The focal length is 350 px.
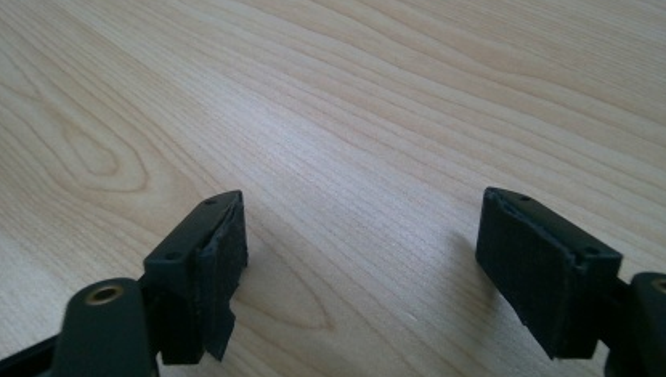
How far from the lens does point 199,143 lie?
12.6 centimetres

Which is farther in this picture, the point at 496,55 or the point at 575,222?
the point at 496,55

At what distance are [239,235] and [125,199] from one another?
0.055 m

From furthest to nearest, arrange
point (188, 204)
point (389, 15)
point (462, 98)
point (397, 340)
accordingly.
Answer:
point (389, 15)
point (462, 98)
point (188, 204)
point (397, 340)

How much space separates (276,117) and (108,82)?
0.242 ft

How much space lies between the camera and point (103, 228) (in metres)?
0.110

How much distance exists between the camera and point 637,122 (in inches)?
5.01

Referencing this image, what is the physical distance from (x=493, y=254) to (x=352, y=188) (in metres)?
0.048

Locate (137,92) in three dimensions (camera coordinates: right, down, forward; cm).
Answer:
(-7.9, -3.9, 13.9)

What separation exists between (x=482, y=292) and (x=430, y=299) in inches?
0.61

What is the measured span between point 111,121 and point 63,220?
0.042m

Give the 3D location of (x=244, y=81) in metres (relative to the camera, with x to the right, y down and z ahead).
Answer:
(-0.036, -0.044, 0.141)

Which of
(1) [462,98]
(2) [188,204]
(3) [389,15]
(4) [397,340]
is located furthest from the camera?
(3) [389,15]

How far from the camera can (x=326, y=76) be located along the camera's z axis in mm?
142

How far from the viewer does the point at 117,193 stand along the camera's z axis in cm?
11.6

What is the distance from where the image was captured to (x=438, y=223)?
0.109m

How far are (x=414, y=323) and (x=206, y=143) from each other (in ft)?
0.300

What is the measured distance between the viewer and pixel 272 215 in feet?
0.365

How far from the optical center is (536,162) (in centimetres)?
11.9

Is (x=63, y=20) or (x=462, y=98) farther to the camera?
(x=63, y=20)

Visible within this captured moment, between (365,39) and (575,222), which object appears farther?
(365,39)

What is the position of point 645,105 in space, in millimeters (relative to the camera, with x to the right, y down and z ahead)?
(119, -32, 131)

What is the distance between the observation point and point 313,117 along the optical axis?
131mm
